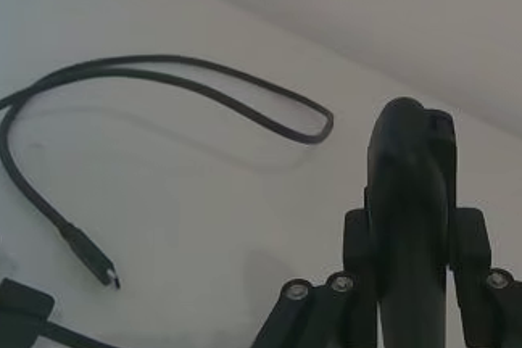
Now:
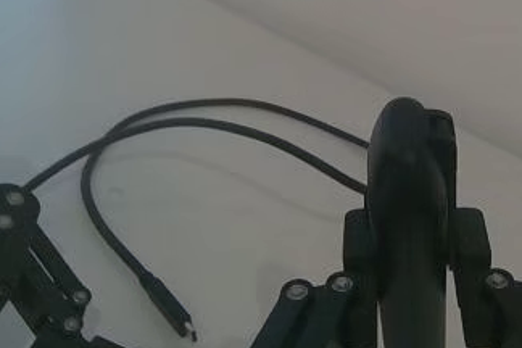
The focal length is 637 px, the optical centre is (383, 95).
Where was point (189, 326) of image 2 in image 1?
[111, 273]
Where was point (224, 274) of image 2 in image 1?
[154, 225]
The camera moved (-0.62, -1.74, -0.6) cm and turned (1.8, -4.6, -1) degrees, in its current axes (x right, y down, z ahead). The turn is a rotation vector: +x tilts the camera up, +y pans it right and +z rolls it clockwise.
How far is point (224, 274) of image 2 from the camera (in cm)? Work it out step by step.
In image 1: (154, 225)
Lens distortion: small
Corrected for the turn = (154, 225) rotated by (-1.8, 4.6, 1) degrees = (207, 239)
Disparity in y = 239 - 274 = -35 px
Pixels from centre = 239 - 95 = 144 px
Depth = (focal length × move down - pixels from centre × move ahead) / disparity = (637 × (-1.74) - 144 × (-0.6)) / (-35) = (-1108.38 - (-86.4)) / (-35) = -1021.98 / (-35) = 29.2 cm
